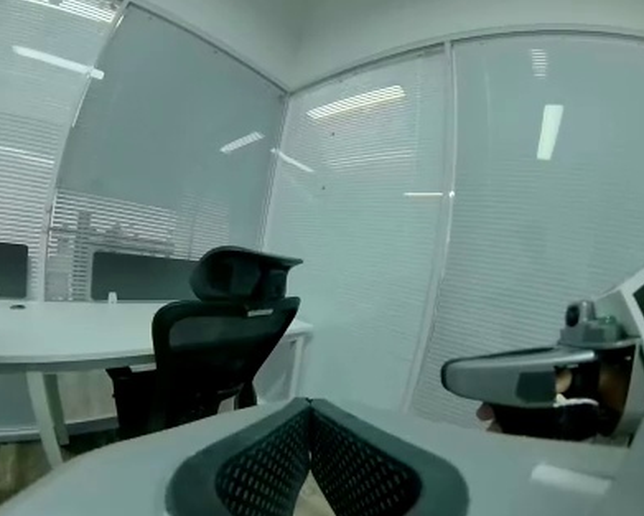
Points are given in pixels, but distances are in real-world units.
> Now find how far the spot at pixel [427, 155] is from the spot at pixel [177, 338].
127.9 cm.
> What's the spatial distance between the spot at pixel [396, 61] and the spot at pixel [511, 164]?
95.3 cm.
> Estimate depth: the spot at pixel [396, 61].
130.5 cm.
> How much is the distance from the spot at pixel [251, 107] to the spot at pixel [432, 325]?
177.1 cm.
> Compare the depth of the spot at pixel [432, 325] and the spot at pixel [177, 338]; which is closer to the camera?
The spot at pixel [177, 338].
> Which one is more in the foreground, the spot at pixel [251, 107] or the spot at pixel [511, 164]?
The spot at pixel [511, 164].
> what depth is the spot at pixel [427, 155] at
114.6 cm.
